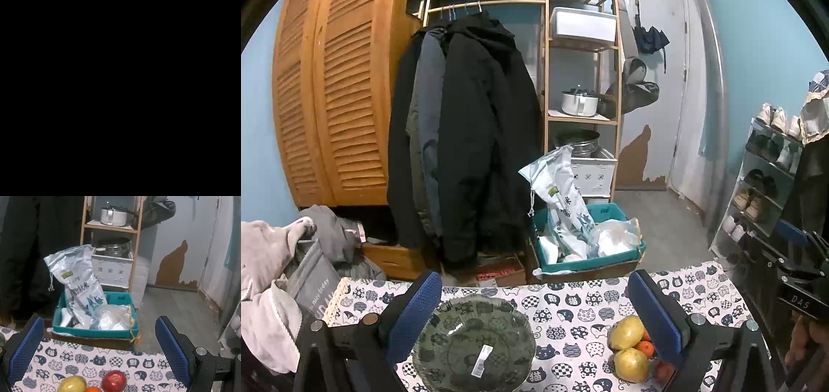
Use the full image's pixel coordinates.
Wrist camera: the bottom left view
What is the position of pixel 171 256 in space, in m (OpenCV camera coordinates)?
(0.557, -0.386, 1.643)

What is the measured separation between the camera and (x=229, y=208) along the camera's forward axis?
3.975ft

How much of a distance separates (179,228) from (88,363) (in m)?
1.530

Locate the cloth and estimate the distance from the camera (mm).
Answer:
(107, 357), 476 mm

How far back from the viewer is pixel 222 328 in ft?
4.178

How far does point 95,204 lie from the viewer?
94.4cm

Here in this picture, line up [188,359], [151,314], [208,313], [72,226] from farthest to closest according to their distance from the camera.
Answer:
[208,313] → [151,314] → [72,226] → [188,359]

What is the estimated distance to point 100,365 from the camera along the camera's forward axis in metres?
0.457

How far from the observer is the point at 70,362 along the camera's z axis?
1.451 feet

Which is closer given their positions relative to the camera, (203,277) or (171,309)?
(171,309)

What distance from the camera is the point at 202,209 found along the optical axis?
1376mm

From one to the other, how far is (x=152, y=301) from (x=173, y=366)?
4.895ft

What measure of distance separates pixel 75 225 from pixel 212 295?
1.608m

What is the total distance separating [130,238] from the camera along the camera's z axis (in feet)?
3.396

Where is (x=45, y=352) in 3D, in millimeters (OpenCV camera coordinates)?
(-228, 189, 439)

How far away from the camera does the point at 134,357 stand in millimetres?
485

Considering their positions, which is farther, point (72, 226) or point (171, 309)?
point (171, 309)

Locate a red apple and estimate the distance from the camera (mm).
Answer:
[114,382], 370 mm

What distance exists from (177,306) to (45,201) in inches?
55.57
